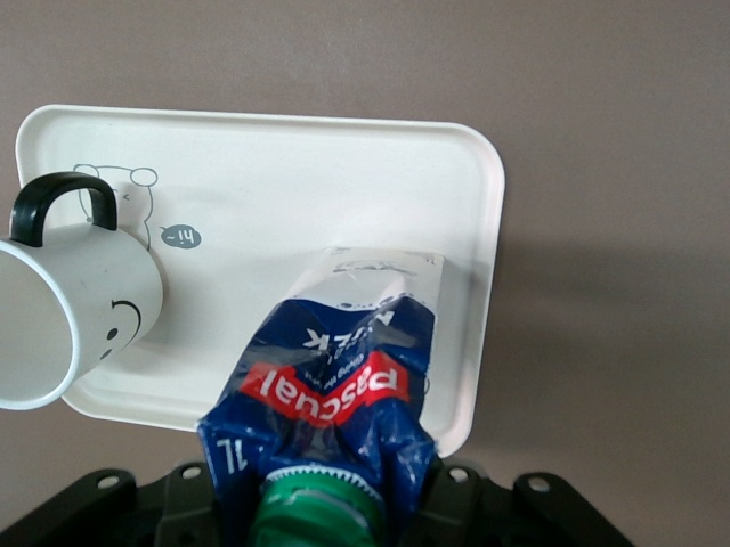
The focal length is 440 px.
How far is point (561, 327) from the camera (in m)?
0.275
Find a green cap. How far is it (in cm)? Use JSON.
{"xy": [319, 512], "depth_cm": 9.0}
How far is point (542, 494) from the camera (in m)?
0.105
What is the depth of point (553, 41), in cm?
23.7
